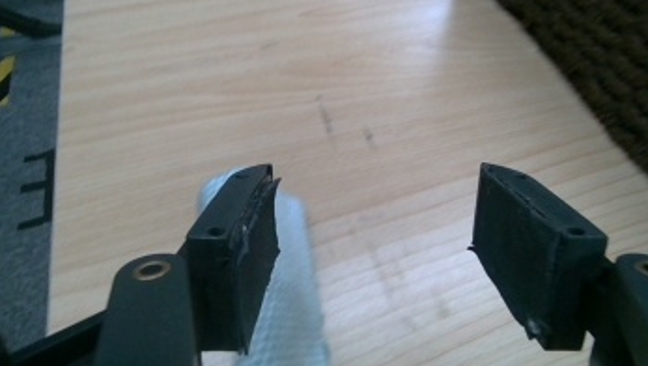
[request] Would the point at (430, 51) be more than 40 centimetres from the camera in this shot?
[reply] no
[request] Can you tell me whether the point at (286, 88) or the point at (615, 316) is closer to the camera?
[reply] the point at (615, 316)
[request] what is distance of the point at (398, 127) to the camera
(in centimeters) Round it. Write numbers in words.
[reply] twenty-three centimetres
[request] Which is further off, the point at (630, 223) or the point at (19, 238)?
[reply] the point at (19, 238)
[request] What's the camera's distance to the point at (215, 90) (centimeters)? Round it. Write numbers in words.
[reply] twenty-five centimetres
